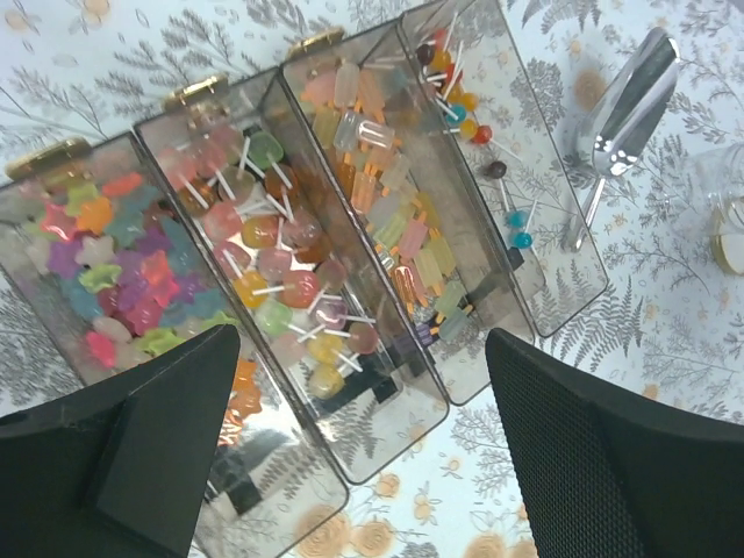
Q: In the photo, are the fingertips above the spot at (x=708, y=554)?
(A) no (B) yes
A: B
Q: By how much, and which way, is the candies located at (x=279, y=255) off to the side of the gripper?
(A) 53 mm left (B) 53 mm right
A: A
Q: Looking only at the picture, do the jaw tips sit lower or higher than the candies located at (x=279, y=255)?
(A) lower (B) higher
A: A
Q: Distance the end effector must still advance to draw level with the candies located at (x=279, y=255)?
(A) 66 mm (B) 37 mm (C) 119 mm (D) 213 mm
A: C
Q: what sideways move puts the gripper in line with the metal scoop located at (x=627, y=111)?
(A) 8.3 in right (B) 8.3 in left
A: A
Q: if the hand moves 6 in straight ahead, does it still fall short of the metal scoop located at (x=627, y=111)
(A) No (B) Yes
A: B
